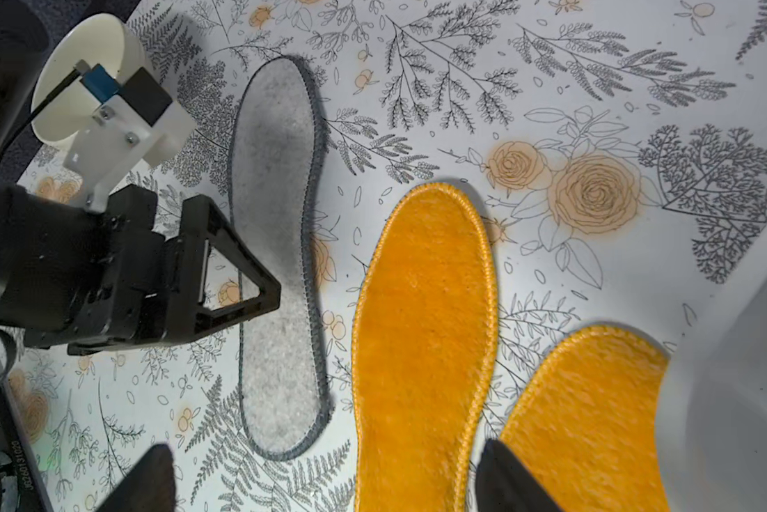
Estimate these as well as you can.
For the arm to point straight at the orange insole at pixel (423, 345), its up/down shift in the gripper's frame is 8.4 centimetres down.
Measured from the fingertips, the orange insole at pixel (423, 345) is 16.0 centimetres away.
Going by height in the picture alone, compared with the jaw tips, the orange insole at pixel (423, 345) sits higher.
